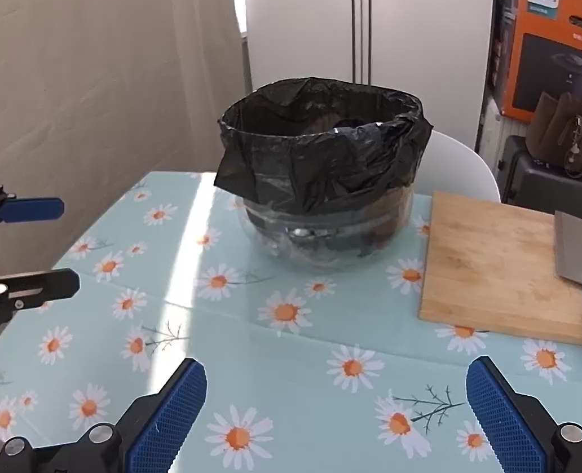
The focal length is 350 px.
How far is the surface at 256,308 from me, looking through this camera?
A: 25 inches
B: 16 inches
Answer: B
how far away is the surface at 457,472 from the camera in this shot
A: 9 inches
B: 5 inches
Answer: A
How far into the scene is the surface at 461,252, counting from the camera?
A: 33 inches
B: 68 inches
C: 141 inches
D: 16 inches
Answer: D
